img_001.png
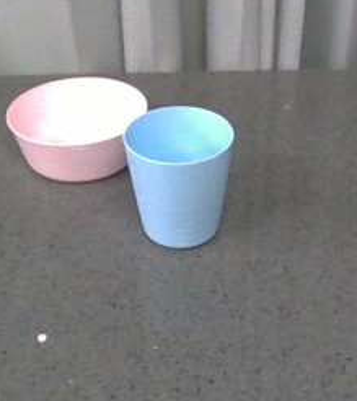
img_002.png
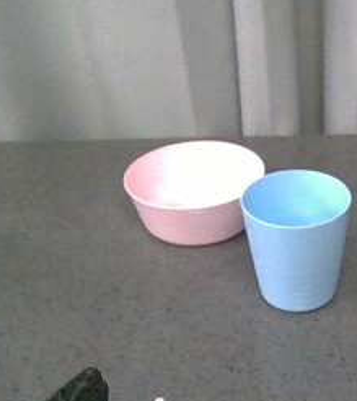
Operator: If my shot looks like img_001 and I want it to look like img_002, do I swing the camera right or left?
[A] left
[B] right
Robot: A
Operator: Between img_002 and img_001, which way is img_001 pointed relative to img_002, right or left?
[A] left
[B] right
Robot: B
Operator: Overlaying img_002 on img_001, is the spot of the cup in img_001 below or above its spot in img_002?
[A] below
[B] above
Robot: B
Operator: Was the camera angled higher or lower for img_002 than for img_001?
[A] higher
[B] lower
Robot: A
